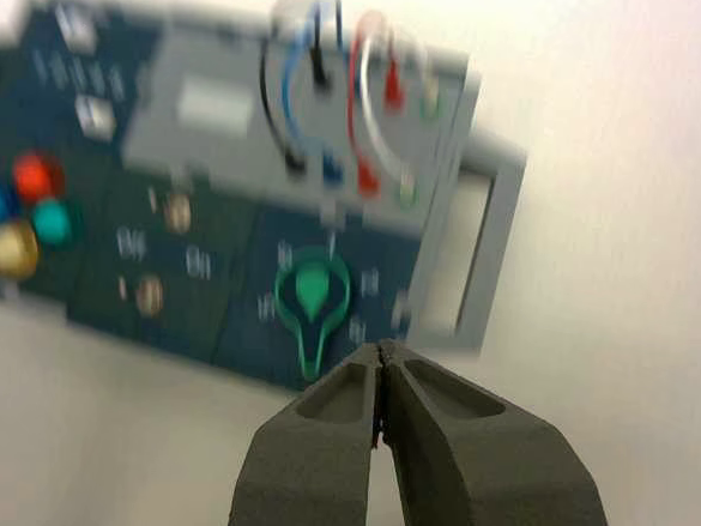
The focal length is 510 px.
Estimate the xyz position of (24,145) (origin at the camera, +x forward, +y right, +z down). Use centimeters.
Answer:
(33.8, -21.9, -7.9)

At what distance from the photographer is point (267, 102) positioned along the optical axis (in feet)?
1.069

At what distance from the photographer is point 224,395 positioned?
1.255 feet

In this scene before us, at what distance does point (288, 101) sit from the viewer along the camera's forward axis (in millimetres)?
324

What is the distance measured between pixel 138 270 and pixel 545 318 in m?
0.281

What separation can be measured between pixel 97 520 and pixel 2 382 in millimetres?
136

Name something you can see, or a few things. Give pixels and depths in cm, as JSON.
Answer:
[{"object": "knob", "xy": [310, 292], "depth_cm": 28.0}]

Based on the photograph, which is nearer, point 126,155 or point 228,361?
point 228,361

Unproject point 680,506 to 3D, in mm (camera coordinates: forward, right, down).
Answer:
(338, 221, 164)

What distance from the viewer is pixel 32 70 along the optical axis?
1.138 ft

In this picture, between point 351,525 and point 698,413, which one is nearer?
point 351,525

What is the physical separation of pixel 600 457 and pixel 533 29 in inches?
12.92

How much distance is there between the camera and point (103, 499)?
37.8cm

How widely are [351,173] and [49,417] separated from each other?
307 mm

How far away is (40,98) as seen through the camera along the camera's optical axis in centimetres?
34.3

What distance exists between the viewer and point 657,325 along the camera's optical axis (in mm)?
360

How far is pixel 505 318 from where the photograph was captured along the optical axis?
1.219 ft

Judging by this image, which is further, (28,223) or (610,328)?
(610,328)
